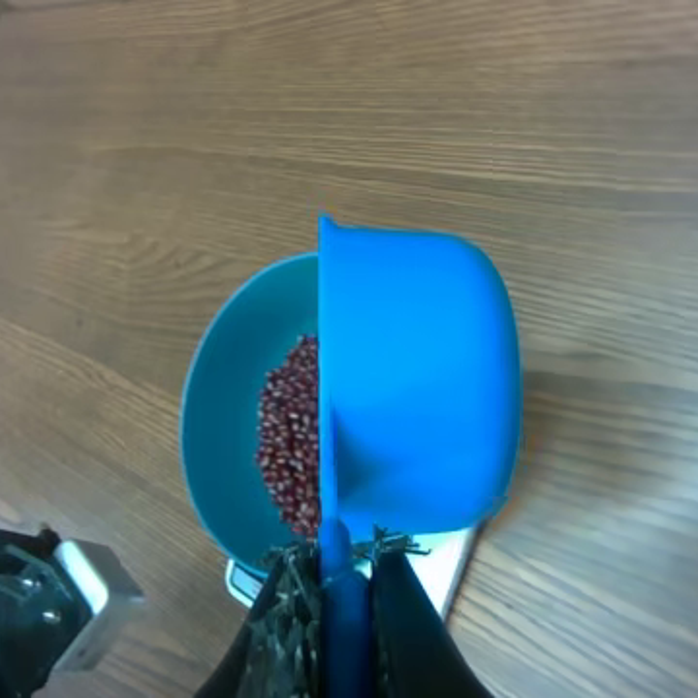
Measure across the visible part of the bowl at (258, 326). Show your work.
Real span ≈ 15.1 cm
Opposite edges: (228, 554), (259, 272)
Apparent span = √((259 - 228)² + (554 - 272)²) = 284 px
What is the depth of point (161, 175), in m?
0.588
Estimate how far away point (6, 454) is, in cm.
62.3
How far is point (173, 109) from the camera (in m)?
0.602
